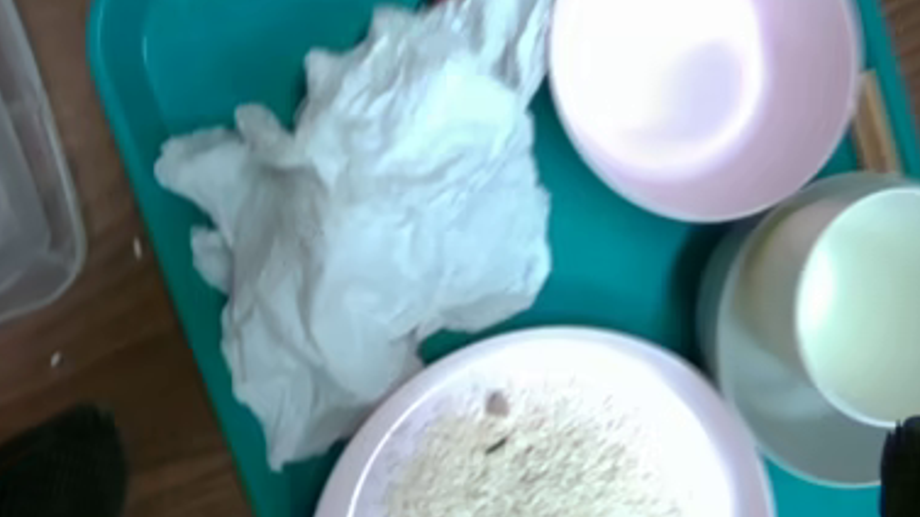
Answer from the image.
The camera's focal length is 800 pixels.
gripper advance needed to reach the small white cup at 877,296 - 170 millimetres
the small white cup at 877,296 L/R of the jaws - right
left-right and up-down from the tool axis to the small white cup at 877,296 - right by 136 millimetres / down by 99 millimetres
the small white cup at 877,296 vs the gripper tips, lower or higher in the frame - higher
